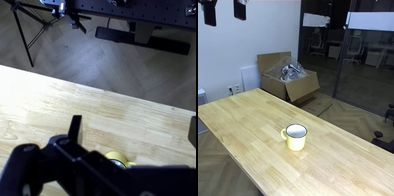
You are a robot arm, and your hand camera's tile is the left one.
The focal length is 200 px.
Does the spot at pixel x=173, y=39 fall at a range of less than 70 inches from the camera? yes
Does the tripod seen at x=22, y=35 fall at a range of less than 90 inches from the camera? yes
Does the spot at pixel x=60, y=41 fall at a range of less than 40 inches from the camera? no
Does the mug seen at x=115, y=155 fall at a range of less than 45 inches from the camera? yes
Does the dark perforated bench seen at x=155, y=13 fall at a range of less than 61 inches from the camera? yes
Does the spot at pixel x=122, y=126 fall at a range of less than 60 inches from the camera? yes
